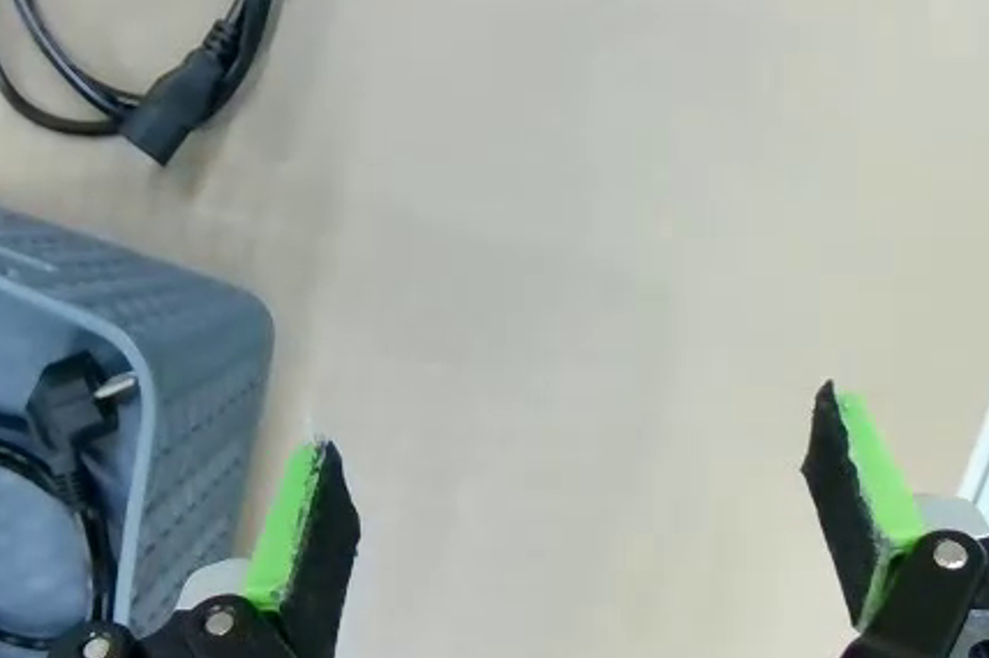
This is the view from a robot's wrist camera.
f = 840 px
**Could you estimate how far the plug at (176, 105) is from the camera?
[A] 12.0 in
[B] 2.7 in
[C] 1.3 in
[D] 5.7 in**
[A] 12.0 in

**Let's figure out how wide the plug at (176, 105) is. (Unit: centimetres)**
2.4 cm

